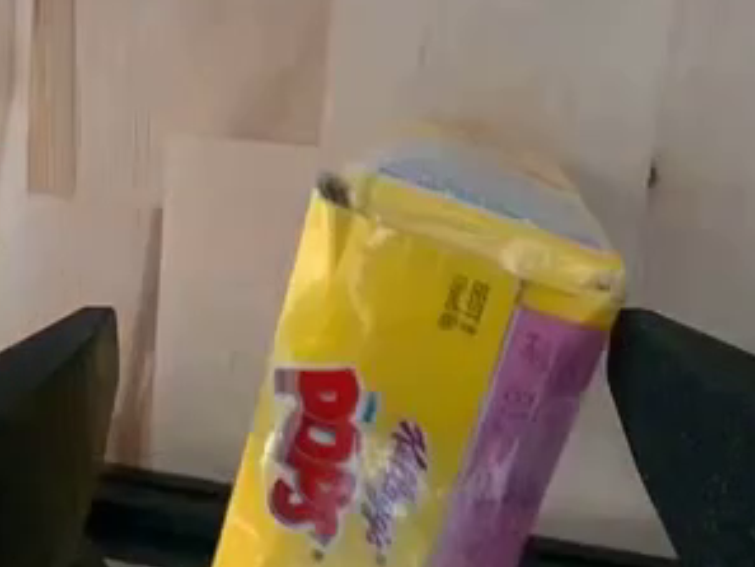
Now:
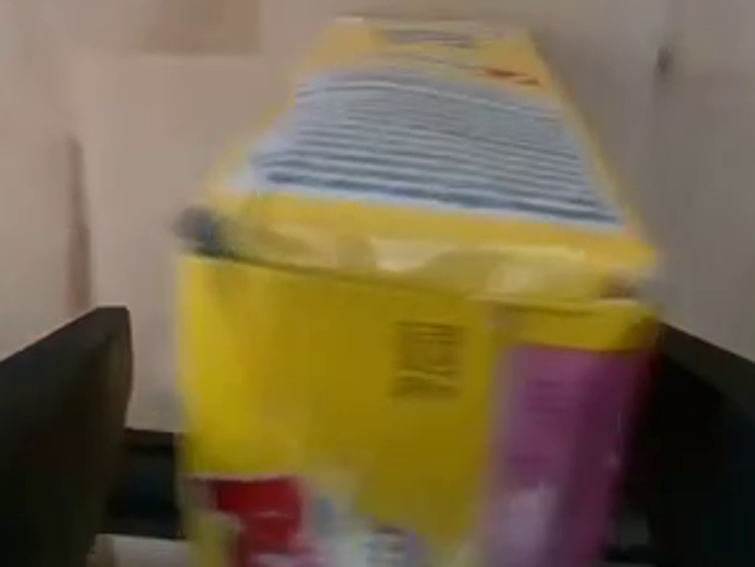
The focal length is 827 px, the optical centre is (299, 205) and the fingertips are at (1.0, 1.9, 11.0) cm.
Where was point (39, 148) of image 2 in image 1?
[128, 212]
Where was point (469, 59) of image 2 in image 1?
[508, 159]
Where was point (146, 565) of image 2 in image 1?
out of view
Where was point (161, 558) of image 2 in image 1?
out of view
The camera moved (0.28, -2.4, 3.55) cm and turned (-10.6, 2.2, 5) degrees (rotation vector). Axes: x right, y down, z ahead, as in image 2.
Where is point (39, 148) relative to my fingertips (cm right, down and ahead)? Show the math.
Match in image 1: (128, 212)
Lens distortion: small
With the camera's turn undone = (128, 212) rotated by (10.6, -2.2, -5) degrees = (86, 74)
Parallax in y = 74 - 148 = -74 px
Pixels from centre = 74 - 205 = -131 px
Depth = (focal length · move down - pixels from centre · move ahead) / parallax = (827 · (-2.4) - (-131) · 3.55) / (-74) = (-1984.8 - (-465.05)) / (-74) = -1519.75 / (-74) = 20.5 cm
Right of the camera = (x - centre x) · depth / focal length = (39 - 299) · 20.5 / 827 = -6.4 cm
Down from the camera = (y - centre y) · depth / focal length = (148 - 205) · 20.5 / 827 = -1.4 cm
From the fingertips = (right, down, depth) - fingertips = (-6.4, -1.4, 20.5) - (1.0, 1.9, 11.0) = (-7.4, -3.3, 9.5) cm
Would the fingertips close on that exact spot? no
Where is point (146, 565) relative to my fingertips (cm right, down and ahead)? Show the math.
Match in image 1: out of view, so can't triangulate
Depth ≈ 22.4 cm
Right of the camera = (x - centre x) · depth / focal length = (146 - 299) · 22.4 / 827 = -4.1 cm
Down from the camera = (y - centre y) · depth / focal length = (565 - 205) · 22.4 / 827 = 9.8 cm
From the fingertips = (right, down, depth) - fingertips = (-4.1, 9.8, 22.4) - (1.0, 1.9, 11.0) = (-5.1, 7.9, 11.4) cm
Would the fingertips close on that exact spot? no
